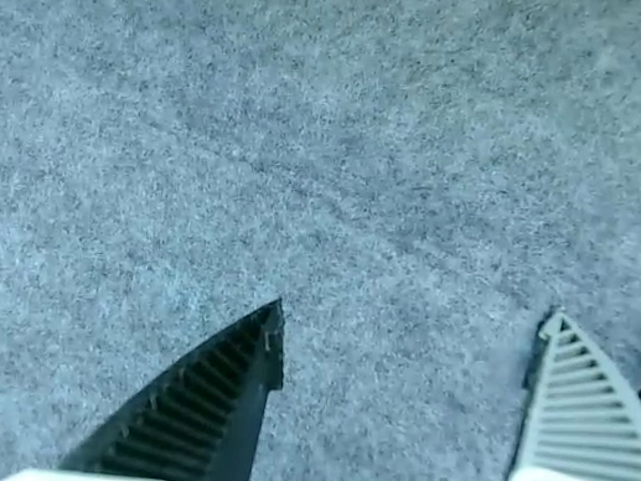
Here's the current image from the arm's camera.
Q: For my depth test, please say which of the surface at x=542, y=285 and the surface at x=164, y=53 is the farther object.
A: The surface at x=164, y=53
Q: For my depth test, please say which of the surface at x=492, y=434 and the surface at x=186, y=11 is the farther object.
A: The surface at x=186, y=11
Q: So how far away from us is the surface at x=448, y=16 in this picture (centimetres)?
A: 18.9 cm
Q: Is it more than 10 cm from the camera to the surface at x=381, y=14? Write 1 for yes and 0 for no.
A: 1
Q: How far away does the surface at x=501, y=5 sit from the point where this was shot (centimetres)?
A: 18.6 cm
